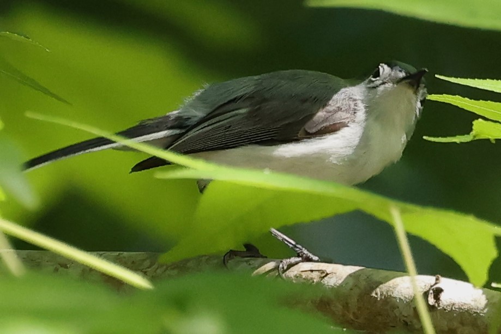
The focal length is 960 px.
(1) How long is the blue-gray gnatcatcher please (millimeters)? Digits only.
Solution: 97
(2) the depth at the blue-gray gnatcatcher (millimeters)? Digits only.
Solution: 235
